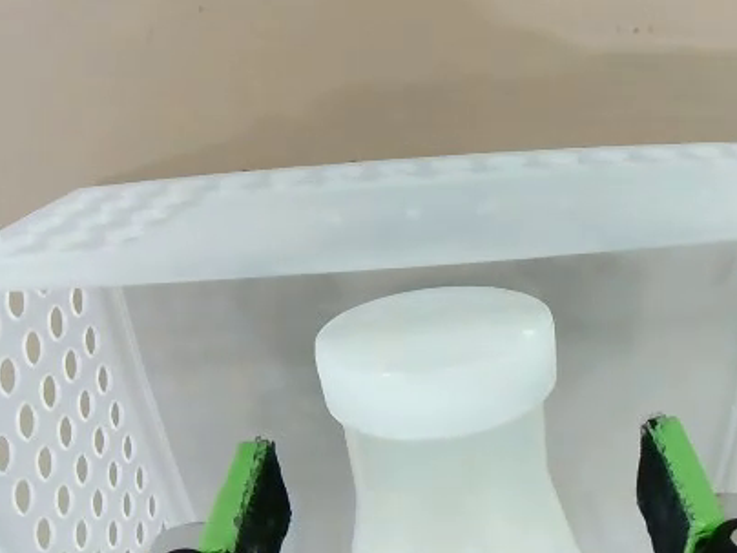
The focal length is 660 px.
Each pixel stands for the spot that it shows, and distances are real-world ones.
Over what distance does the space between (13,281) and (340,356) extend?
6.6 centimetres

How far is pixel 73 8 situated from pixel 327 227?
0.105m

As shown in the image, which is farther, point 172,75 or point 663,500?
point 172,75

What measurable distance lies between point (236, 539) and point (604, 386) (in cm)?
11.8

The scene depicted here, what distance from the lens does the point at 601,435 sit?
19.0 centimetres

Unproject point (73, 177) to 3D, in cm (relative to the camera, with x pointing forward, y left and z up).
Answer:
(16.1, 7.8, 2.5)

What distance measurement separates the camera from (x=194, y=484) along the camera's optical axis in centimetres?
20.2

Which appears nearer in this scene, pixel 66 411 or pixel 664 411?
pixel 66 411

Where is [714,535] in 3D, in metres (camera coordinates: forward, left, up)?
(0.091, -0.055, -0.043)

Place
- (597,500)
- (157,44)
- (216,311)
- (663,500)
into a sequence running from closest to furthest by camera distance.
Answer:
(663,500)
(157,44)
(216,311)
(597,500)

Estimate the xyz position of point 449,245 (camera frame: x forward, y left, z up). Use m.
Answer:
(0.087, -0.011, 0.004)

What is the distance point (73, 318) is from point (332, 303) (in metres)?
0.067

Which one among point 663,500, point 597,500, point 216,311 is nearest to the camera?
point 663,500

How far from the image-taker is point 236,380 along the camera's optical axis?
0.184 m

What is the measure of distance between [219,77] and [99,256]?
7.5 centimetres

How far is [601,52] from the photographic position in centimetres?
14.4

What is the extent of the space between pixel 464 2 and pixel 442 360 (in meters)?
0.080

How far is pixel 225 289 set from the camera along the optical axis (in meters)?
0.172

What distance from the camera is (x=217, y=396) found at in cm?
18.6

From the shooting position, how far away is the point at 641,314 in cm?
17.1

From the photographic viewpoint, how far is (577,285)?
168mm

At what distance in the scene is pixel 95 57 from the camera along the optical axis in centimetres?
14.8
